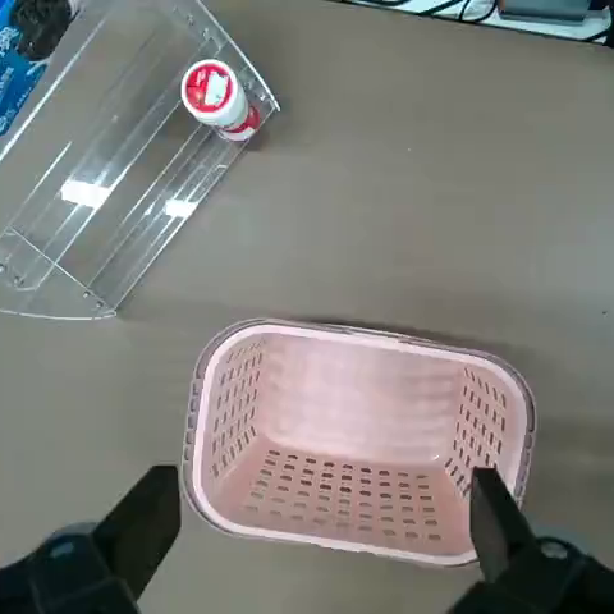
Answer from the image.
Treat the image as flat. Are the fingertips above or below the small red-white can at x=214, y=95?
Below
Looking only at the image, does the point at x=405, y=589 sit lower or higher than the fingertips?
Lower
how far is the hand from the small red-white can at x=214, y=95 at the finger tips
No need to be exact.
Roughly 41 cm
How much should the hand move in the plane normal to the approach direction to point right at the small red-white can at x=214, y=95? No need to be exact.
Left: 13 cm; up: 21 cm
